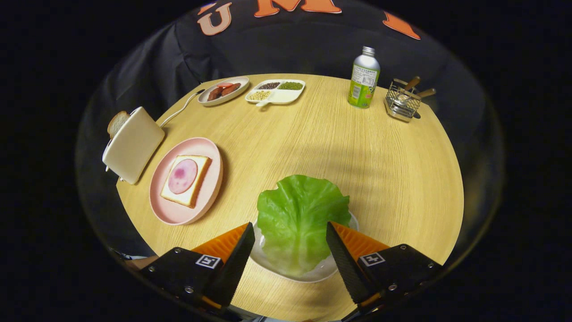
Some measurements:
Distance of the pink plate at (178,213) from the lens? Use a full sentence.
The range from the camera to the pink plate at (178,213) is 7.8 inches.
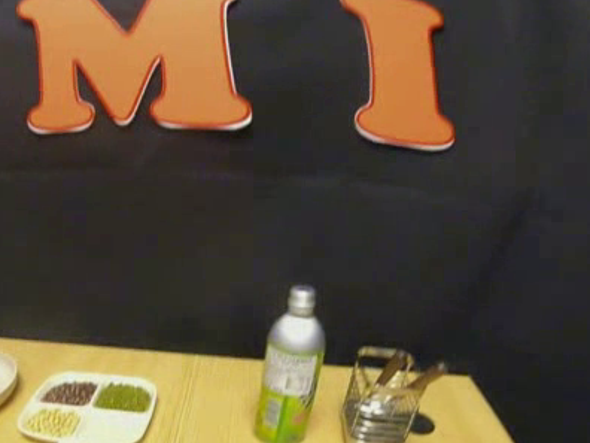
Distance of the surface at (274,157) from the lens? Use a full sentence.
The range from the camera to the surface at (274,157) is 30.3 inches.
